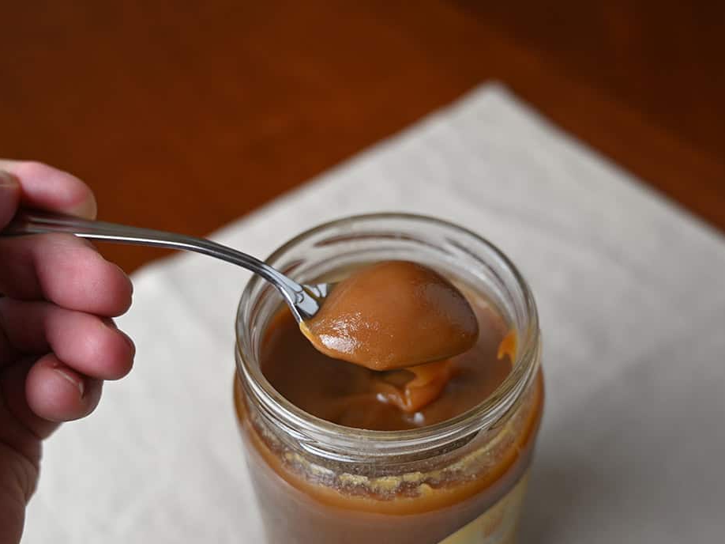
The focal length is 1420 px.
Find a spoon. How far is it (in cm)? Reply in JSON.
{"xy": [174, 241], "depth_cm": 35.7}
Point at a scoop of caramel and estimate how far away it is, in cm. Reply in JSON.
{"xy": [393, 318], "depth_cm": 35.5}
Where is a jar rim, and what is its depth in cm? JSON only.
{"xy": [386, 440], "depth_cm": 34.1}
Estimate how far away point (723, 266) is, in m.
0.50
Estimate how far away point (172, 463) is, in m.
0.45
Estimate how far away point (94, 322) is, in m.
0.36
